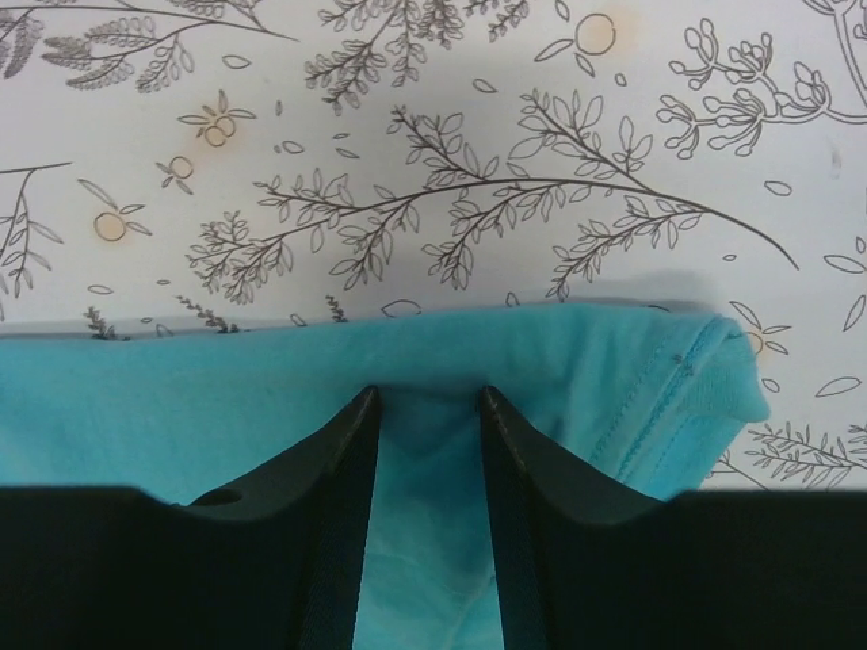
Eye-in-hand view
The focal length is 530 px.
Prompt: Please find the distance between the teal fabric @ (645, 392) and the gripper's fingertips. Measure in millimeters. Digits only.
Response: 59

